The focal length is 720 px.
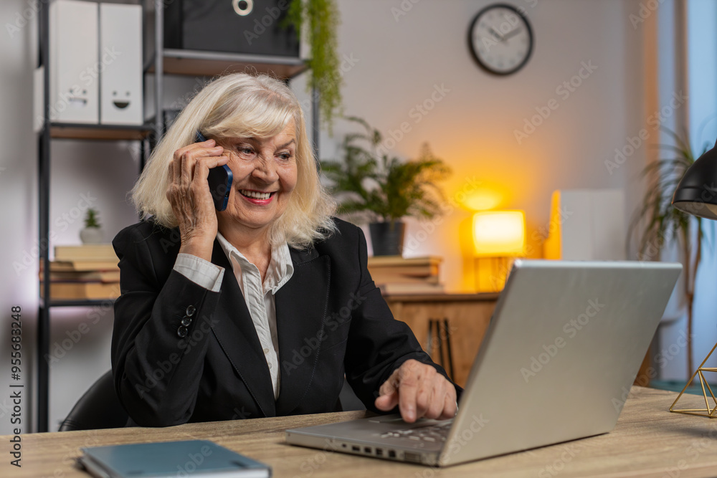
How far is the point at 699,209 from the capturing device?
1221 millimetres

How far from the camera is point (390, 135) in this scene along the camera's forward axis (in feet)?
11.3

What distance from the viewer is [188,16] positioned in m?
2.66

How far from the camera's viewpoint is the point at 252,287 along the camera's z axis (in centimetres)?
153

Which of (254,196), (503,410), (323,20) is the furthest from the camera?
(323,20)

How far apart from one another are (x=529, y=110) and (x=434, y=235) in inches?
33.9

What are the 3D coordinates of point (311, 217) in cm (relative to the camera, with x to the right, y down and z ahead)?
(-11, -5, 174)

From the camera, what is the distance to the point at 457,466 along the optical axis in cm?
81

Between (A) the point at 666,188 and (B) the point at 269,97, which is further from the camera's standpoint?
(A) the point at 666,188

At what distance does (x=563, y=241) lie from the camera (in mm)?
3410

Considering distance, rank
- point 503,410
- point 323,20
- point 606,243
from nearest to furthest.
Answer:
point 503,410 → point 323,20 → point 606,243

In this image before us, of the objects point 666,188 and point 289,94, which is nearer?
point 289,94

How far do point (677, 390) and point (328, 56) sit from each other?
2.07 metres

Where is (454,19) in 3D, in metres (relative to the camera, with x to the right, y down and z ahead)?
(0.48, -1.10, 3.59)

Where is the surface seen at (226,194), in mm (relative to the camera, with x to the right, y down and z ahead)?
(-266, -90, 1449)

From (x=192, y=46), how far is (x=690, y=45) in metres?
2.53

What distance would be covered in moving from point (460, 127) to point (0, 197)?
2.11 meters

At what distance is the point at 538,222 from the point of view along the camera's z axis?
12.1 ft

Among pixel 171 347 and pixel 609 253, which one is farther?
pixel 609 253

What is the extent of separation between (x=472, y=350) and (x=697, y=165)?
1.92 m

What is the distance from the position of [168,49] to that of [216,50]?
182 mm

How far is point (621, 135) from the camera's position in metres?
3.91

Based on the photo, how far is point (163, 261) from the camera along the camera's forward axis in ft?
4.61
